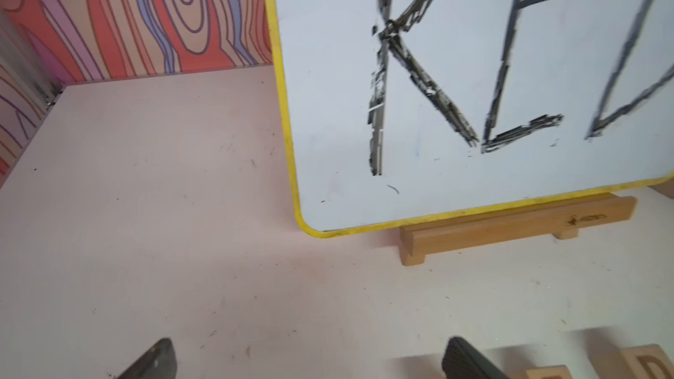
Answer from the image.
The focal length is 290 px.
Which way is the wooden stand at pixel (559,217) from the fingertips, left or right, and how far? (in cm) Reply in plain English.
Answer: Lining my fingers up with the wooden stand at pixel (559,217) takes a sideways move of 20 cm to the right.
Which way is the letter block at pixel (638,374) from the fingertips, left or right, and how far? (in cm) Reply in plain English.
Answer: Lining my fingers up with the letter block at pixel (638,374) takes a sideways move of 23 cm to the right.
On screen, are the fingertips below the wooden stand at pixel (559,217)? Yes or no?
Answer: Yes.
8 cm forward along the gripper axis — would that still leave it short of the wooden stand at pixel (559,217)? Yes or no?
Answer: yes
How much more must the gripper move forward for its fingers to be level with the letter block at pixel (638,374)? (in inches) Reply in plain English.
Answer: The forward distance from the fingertips along the tool axis to the letter block at pixel (638,374) is 2 in.
